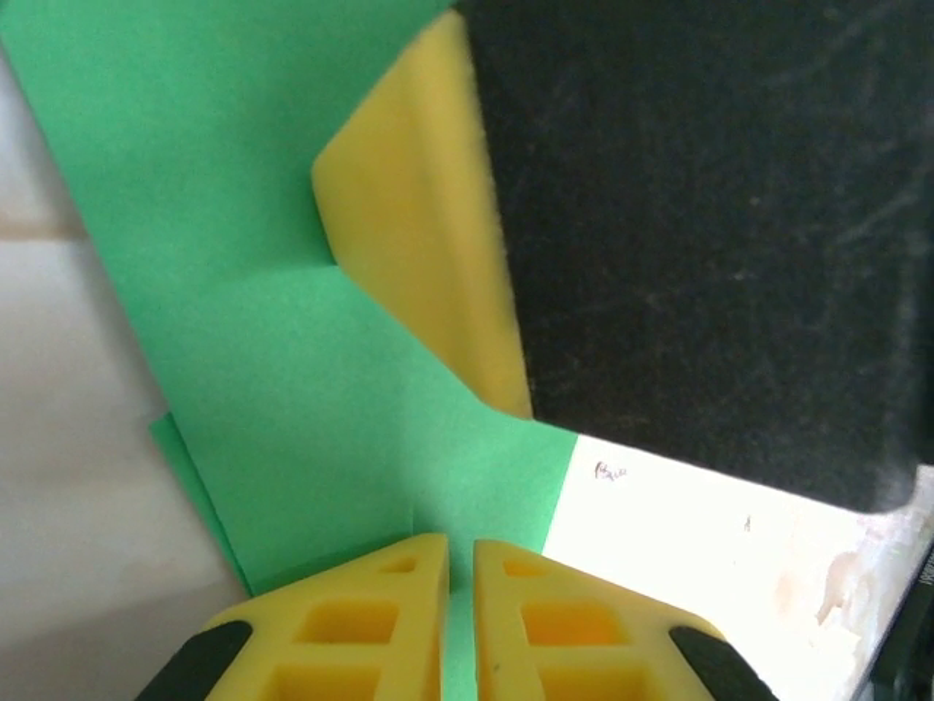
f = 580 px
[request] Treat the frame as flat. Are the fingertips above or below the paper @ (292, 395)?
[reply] below
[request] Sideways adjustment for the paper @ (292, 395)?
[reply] 0.023 metres to the left
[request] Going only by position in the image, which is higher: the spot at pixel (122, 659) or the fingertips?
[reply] the fingertips
